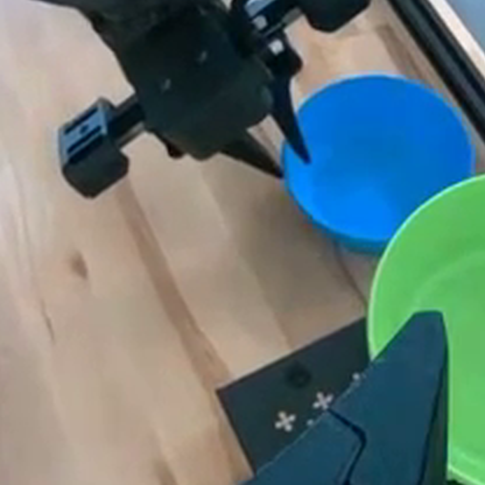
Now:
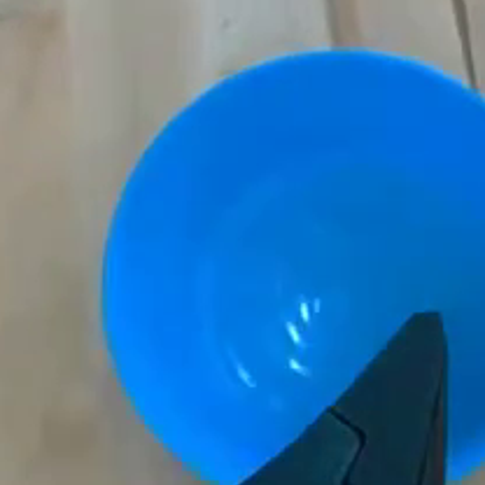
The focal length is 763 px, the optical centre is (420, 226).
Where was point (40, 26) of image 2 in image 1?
out of view
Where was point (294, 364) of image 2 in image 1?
out of view
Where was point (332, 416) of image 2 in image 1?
on the gripper
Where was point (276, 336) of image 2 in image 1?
out of view
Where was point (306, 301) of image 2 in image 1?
out of view
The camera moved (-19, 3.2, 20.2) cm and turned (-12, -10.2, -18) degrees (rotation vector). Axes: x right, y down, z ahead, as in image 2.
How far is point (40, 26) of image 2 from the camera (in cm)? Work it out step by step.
In image 1: out of view, so can't triangulate
Estimated depth: about 25.3 cm
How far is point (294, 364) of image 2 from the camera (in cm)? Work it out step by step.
In image 1: out of view, so can't triangulate
Estimated depth: about 22.7 cm
